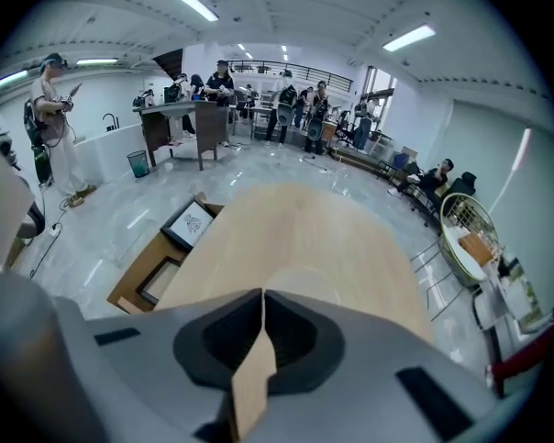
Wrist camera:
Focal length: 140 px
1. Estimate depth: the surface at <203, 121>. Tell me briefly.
Depth: 1.13 m.
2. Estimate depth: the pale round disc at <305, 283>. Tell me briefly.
Depth: 0.21 m.
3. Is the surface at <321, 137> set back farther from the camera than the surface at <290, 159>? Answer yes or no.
Yes.
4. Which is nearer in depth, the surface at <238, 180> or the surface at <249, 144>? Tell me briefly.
The surface at <238, 180>, by the look of it.
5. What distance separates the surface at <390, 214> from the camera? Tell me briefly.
1.52 m from the camera.
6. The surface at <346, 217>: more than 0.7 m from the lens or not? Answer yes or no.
No.
